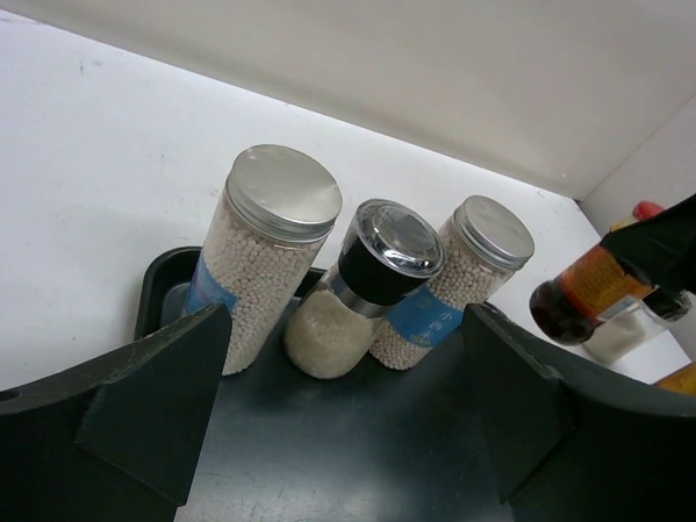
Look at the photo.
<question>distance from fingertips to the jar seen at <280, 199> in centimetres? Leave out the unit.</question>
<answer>8.6</answer>
